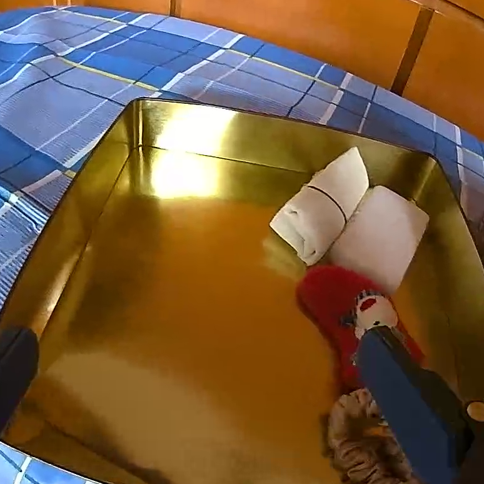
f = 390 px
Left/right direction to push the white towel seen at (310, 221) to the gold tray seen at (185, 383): left.
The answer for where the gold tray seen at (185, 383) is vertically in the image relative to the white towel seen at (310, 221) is down.
